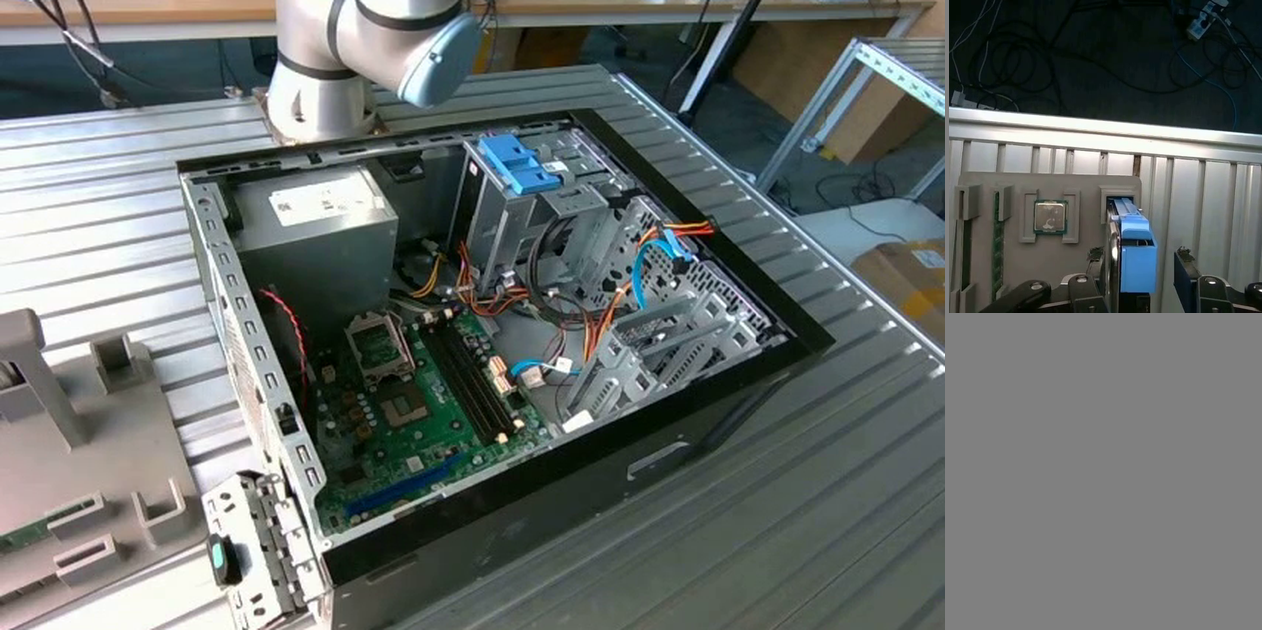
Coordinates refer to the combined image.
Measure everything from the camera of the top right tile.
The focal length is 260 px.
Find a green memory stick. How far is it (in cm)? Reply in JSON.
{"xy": [997, 242], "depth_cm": 26.9}
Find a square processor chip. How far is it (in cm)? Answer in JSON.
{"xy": [1050, 216], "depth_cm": 27.9}
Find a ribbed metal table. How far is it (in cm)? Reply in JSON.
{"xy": [1235, 209], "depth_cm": 31.3}
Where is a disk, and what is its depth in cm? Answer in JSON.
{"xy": [1131, 225], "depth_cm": 14.7}
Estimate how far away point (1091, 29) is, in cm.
108.6
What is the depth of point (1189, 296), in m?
0.110
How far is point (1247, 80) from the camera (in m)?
1.143
